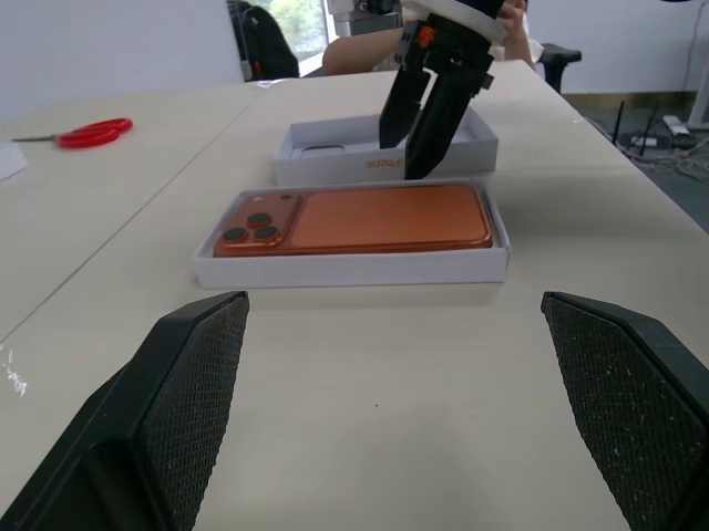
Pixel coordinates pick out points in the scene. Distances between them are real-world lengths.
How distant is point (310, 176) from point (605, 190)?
8.64 inches

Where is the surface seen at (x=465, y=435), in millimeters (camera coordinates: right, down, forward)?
(39, 61, 156)

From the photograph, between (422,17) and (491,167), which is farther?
(491,167)

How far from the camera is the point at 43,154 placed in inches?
20.34

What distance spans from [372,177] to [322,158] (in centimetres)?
4.3

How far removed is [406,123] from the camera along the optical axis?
0.330 m

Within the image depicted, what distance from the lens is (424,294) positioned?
0.231 m

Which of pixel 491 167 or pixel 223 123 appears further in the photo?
pixel 223 123

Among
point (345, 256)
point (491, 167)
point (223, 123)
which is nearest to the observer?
point (345, 256)

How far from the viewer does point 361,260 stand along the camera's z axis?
0.768ft

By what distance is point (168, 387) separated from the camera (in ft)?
0.204

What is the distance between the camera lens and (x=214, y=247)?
0.251 meters

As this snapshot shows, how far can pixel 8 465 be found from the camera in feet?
0.560

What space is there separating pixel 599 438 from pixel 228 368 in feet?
0.238

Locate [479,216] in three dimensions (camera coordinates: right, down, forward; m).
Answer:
(0.070, -0.029, 0.250)

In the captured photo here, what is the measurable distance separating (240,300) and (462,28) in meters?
0.230

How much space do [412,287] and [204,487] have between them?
175 mm

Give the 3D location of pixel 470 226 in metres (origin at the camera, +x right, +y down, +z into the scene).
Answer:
(0.063, -0.023, 0.242)

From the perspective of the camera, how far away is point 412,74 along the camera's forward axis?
301 mm

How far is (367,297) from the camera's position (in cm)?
23.4

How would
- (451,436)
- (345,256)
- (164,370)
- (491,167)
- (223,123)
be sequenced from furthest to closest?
(223,123)
(491,167)
(345,256)
(451,436)
(164,370)

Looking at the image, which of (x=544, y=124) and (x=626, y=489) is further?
(x=544, y=124)

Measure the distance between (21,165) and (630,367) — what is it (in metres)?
0.589
